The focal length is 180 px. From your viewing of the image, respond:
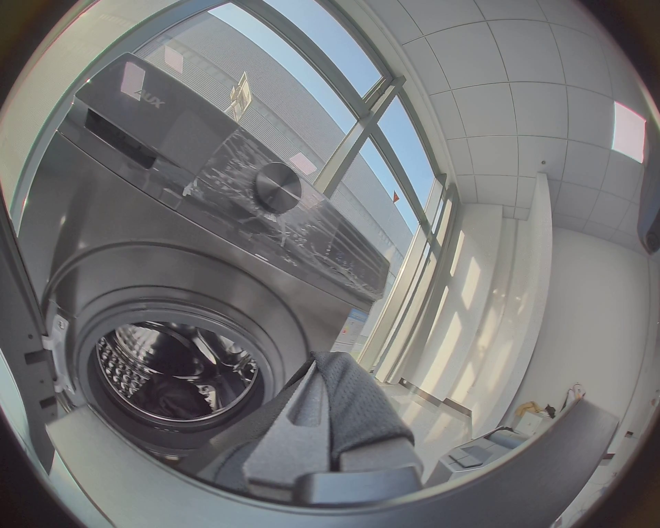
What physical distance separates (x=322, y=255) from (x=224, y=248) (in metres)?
0.131

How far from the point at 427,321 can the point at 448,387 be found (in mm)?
899

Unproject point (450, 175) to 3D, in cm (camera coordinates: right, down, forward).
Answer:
(168.5, -124.1, 203.4)

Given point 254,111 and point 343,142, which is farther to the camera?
point 343,142

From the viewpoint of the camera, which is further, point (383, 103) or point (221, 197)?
point (383, 103)

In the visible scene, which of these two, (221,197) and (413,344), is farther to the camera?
(413,344)

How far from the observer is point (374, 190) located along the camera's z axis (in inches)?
57.57

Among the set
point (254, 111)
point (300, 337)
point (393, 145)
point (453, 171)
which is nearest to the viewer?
point (300, 337)

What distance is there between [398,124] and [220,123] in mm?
1902

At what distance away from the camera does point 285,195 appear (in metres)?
0.194

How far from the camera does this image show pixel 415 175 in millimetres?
1778

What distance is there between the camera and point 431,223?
6.775 ft

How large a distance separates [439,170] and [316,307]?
9.021ft

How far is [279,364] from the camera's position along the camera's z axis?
267 millimetres

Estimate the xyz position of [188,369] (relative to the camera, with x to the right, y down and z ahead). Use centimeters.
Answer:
(-43.8, 32.7, 41.1)

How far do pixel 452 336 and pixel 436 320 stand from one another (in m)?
0.285

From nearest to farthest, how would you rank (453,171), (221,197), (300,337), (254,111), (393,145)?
1. (221,197)
2. (300,337)
3. (254,111)
4. (393,145)
5. (453,171)

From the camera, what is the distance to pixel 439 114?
1358 millimetres

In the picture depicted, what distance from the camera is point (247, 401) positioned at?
0.279m

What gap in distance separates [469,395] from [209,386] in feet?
8.983

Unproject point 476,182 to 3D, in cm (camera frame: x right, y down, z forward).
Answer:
(200.8, -111.7, 186.9)

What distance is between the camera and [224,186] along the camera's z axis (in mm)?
159

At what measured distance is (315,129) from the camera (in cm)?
100.7
